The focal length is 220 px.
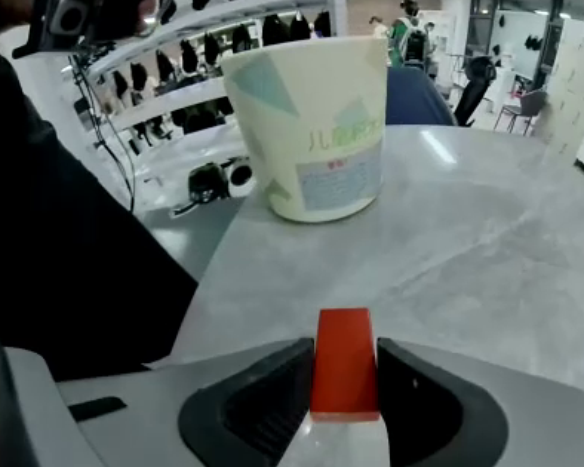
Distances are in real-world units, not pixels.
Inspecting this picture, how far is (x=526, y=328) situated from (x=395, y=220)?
0.611ft

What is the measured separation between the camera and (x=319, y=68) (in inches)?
6.11

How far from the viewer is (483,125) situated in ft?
7.907

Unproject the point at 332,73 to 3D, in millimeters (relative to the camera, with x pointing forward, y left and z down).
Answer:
(158, -28, -131)

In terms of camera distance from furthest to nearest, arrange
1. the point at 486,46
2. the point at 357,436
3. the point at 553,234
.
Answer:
the point at 486,46 > the point at 553,234 > the point at 357,436

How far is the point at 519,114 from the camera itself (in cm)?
178.3

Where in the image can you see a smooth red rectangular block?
(344, 378)

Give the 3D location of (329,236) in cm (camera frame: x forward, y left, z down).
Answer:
(26.0, -4.4, 0.4)

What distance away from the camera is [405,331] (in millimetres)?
165

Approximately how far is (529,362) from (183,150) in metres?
2.087

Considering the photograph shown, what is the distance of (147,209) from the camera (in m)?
1.905

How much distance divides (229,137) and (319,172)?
1.646 m

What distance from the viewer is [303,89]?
0.168 metres

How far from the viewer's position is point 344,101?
0.177 metres

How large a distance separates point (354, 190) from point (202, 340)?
22.6cm

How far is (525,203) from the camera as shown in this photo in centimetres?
21.1

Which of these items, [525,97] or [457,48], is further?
[457,48]

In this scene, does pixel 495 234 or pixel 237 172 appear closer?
pixel 495 234
